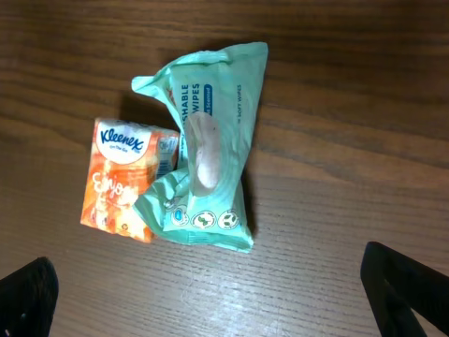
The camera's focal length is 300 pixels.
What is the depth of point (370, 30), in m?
0.175
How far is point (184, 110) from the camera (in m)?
0.164
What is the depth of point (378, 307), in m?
0.088
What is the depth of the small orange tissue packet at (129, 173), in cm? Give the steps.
Physical span ≈ 7.2 cm
Edges: (118, 233), (139, 123)
Span in the image = √((139 − 118)² + (233 − 123)²) = 112 px
Depth = focal length × physical span ÷ span in the image = 300 × 7.2 ÷ 112 = 19.3 cm
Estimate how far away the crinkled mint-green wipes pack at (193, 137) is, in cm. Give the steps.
Physical span ≈ 11.3 cm
Edges: (185, 243), (201, 51)
Span in the image = √((201 − 185)² + (243 − 51)²) = 193 px
Depth = focal length × physical span ÷ span in the image = 300 × 11.3 ÷ 193 = 17.6 cm
